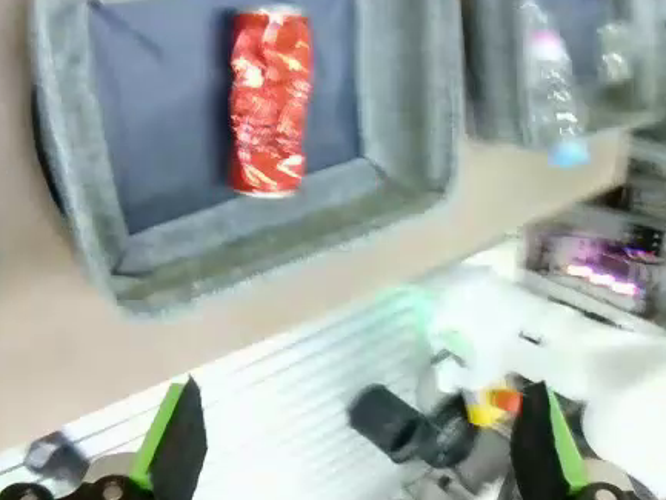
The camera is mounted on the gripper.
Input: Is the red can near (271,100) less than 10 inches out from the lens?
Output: no
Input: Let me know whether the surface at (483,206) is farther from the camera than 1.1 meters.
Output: no
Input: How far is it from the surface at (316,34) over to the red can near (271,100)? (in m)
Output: About 0.084 meters, straight-line.
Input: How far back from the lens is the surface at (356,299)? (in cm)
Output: The surface at (356,299) sits about 52.8 centimeters away.
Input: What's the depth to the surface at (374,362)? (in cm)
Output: It's about 79.0 centimeters away.
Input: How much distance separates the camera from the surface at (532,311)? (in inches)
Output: It's 28.9 inches away.
